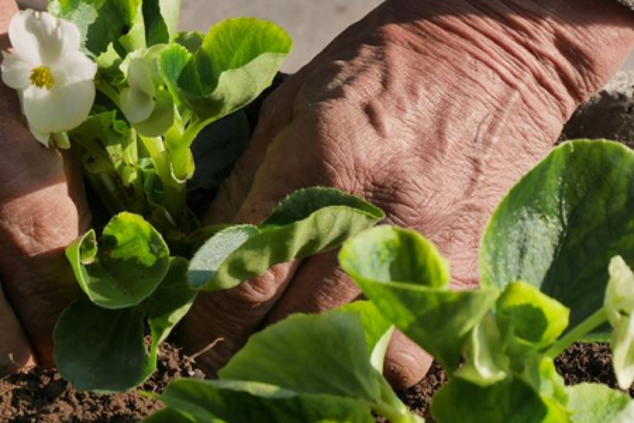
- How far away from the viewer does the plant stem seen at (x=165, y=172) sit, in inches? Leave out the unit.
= 25.7
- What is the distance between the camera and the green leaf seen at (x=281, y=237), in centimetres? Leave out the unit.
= 56.9
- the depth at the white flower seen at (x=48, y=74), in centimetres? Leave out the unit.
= 60.7
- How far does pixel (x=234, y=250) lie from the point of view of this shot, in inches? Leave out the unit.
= 22.6
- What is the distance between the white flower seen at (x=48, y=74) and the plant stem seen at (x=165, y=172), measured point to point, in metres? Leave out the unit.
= 0.067
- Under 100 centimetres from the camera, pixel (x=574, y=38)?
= yes
